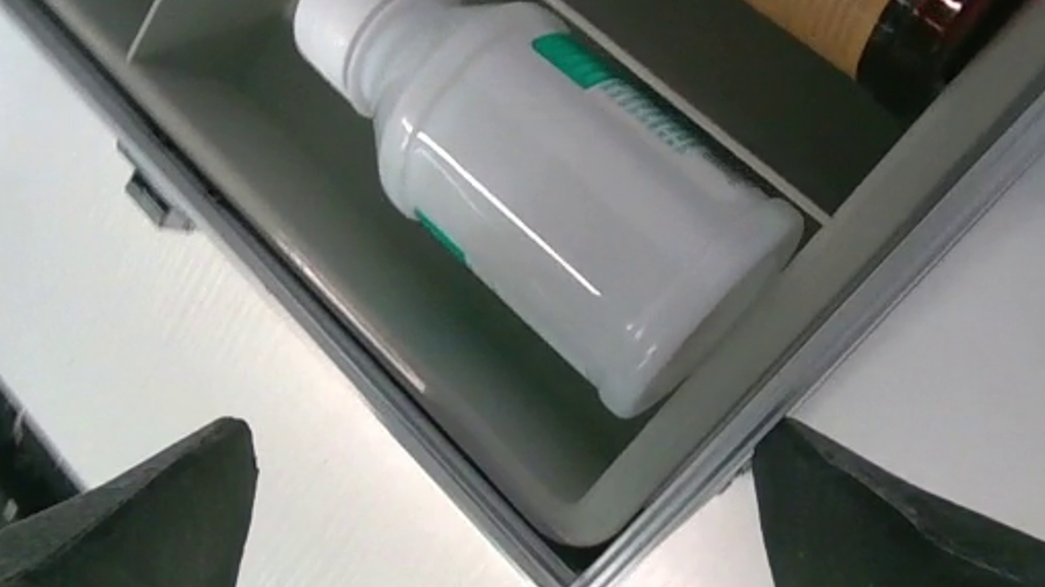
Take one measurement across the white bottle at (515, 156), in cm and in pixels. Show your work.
Physical size ≈ 4.2 cm
Opposite edges: (439, 239), (604, 63)
Apparent size = √((604 - 439)² + (239 - 63)²) = 241 px
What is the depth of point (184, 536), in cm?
11.6
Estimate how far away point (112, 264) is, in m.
0.363
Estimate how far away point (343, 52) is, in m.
0.168
